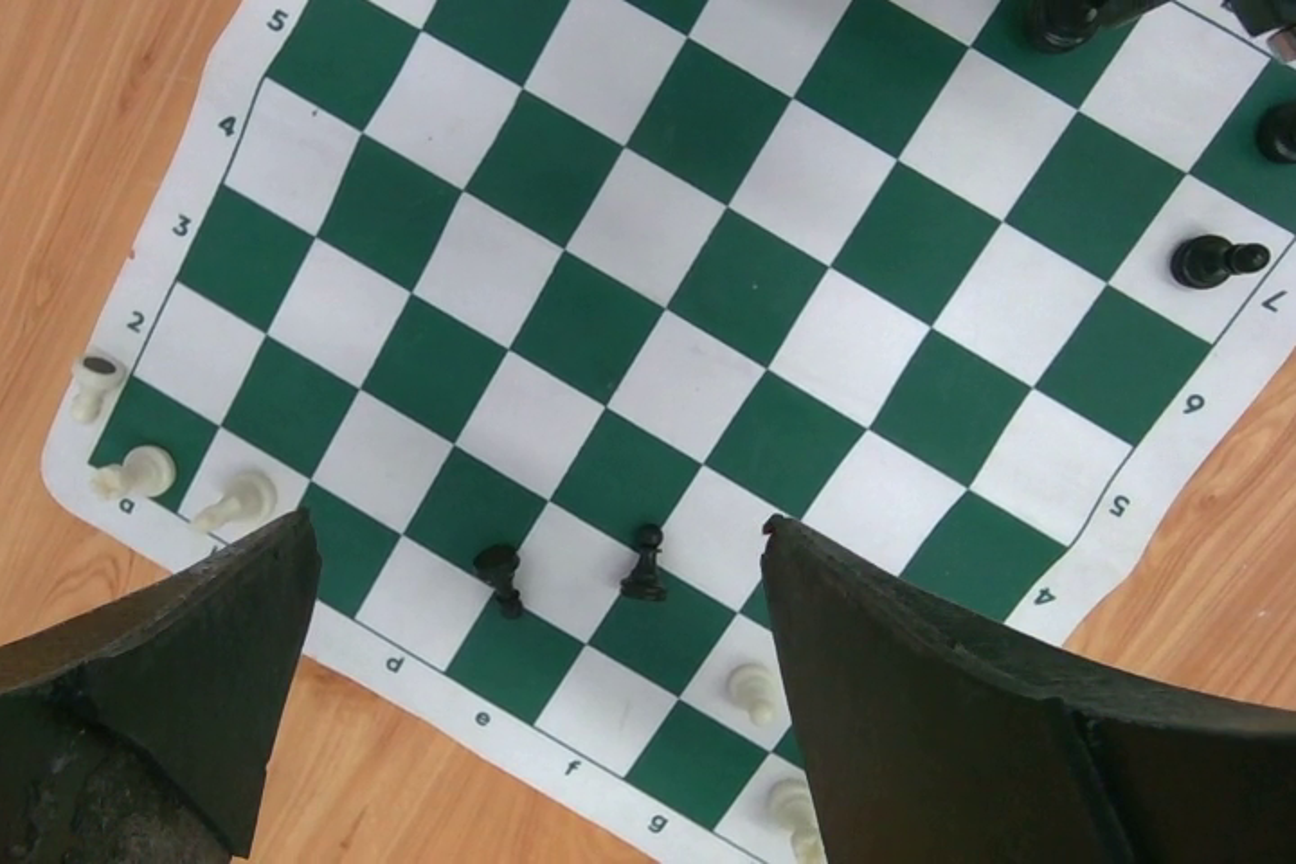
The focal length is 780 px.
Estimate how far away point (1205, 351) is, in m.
0.234
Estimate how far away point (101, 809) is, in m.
0.076
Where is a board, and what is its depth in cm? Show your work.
Pixel: (670, 234)
Edges: (53, 430), (1226, 430)
Span in pixels = 1226 − 53 = 1173 px
True span ≈ 38.8 cm
Distance = focal length × true span ÷ span in pixels = 780 × 38.8 ÷ 1173 = 25.8 cm
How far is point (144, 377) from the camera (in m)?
0.271
